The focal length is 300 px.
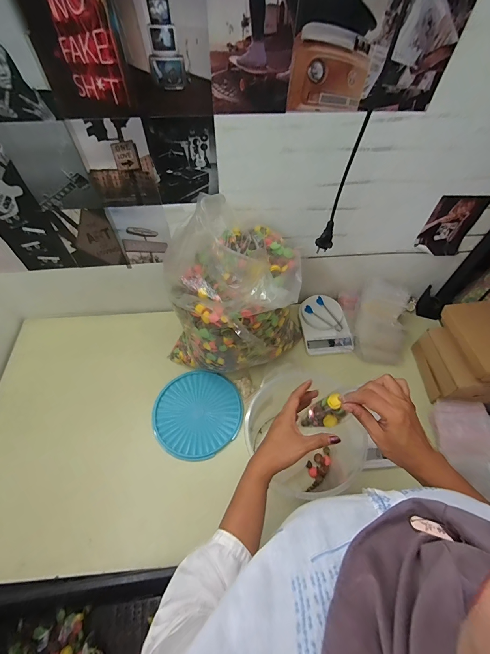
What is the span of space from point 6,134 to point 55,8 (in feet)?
0.672

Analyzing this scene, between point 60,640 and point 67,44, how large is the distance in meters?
1.139

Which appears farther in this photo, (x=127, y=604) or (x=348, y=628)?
(x=127, y=604)

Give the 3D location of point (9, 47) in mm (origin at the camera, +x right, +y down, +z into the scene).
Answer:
(-314, -372, 405)

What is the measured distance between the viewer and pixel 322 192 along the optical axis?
2.055 feet

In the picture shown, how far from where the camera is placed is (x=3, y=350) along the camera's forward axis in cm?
82.6

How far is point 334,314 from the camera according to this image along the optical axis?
2.780ft

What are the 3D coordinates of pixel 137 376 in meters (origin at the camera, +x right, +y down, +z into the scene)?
(-0.301, 0.138, 0.848)

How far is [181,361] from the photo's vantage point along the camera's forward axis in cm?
78.3

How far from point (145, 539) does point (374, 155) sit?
900 mm

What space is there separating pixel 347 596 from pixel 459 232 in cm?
79.5

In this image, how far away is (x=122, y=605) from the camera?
744 millimetres

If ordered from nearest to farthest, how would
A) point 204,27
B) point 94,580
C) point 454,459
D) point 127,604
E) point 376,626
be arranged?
1. point 376,626
2. point 204,27
3. point 94,580
4. point 454,459
5. point 127,604

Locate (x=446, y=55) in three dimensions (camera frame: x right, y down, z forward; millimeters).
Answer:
(296, -399, 447)

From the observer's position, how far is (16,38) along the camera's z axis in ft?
1.305

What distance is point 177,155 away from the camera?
0.542m

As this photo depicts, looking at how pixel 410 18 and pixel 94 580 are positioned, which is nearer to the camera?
pixel 410 18

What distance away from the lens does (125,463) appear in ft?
2.456

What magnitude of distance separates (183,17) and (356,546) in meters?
0.617

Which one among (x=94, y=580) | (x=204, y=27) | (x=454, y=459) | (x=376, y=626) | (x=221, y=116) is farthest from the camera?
(x=454, y=459)

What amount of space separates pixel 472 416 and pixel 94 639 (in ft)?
3.296

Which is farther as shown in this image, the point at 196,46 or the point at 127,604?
the point at 127,604

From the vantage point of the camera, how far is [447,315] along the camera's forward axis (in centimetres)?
70.9
